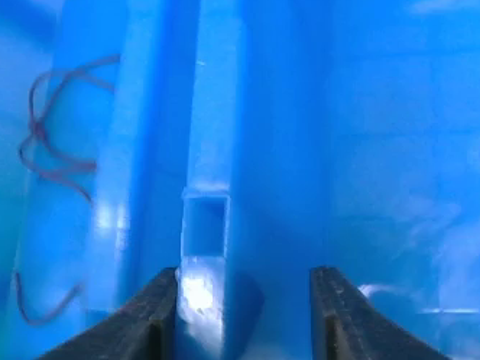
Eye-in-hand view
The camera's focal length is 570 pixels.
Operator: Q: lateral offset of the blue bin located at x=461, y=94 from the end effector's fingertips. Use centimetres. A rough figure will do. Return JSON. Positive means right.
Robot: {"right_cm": 8}
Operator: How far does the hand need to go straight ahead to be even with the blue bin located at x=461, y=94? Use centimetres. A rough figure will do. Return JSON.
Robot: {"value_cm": 9}
